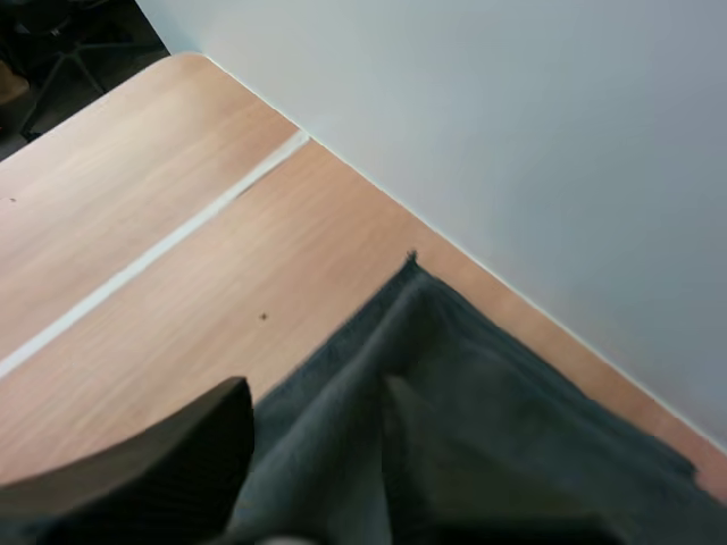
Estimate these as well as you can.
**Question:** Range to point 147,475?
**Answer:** 2.6 inches

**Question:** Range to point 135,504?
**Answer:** 2.5 inches

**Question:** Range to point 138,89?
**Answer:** 17.1 inches

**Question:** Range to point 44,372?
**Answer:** 11.1 inches

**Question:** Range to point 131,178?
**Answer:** 14.4 inches

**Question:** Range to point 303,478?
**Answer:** 8.7 inches

